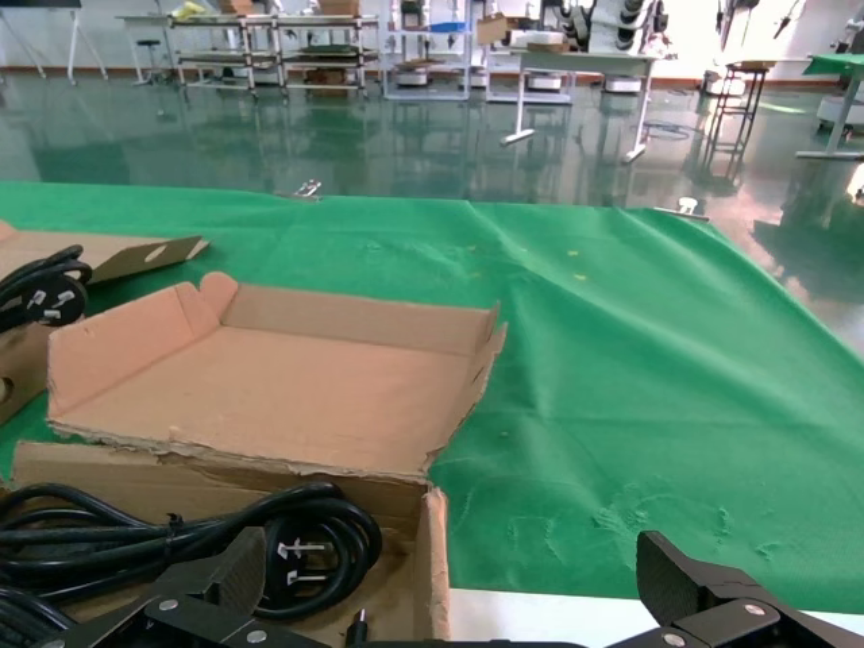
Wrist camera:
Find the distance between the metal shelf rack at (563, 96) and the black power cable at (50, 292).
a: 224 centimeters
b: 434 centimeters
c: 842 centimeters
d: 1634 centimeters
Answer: b
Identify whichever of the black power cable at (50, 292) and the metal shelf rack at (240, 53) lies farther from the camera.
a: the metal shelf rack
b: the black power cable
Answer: a
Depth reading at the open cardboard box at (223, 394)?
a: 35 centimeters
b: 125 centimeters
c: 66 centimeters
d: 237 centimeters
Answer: a
